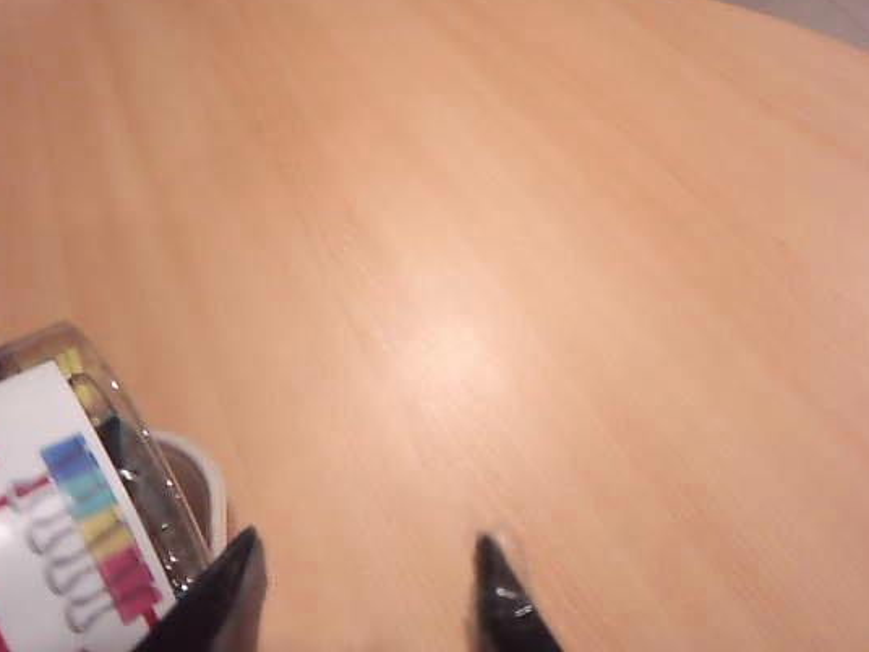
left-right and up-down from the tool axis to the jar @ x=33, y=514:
left: 8 cm / down: 5 cm
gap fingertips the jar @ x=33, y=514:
10 cm
